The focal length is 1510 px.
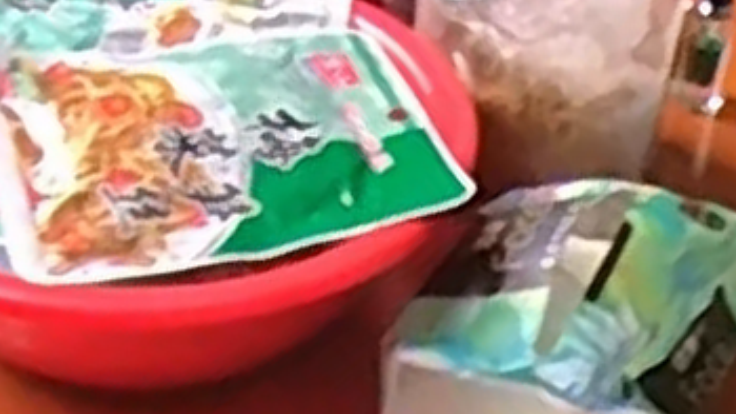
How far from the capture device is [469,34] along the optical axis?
614mm

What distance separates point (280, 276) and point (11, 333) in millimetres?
85

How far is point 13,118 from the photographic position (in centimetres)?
52.1

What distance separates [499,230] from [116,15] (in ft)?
0.57

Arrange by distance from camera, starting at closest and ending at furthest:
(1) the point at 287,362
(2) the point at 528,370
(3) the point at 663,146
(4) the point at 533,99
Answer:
(2) the point at 528,370 < (1) the point at 287,362 < (4) the point at 533,99 < (3) the point at 663,146

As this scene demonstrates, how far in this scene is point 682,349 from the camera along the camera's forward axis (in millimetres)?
530

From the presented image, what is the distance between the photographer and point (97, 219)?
49.5 centimetres

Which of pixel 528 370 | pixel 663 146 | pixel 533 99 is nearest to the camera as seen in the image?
pixel 528 370

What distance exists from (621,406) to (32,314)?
0.19 metres

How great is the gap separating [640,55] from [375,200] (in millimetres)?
158

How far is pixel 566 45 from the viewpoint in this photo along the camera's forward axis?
59.7cm

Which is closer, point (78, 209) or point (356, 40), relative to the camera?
point (78, 209)

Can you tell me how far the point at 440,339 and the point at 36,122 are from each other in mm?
155

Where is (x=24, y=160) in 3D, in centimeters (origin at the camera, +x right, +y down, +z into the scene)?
(-11.4, -1.5, 51.0)

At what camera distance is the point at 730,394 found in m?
0.54

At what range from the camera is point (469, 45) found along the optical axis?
61.5 cm

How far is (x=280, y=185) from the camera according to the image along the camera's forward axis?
521mm

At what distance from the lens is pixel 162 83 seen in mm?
544

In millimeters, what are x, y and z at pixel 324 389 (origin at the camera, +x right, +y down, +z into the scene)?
(-15, 65, 541)

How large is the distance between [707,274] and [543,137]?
0.356 feet

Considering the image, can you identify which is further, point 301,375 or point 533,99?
point 533,99

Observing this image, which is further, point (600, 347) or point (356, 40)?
point (356, 40)

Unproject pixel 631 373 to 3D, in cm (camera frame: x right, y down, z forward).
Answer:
(9.0, 5.6, 51.0)
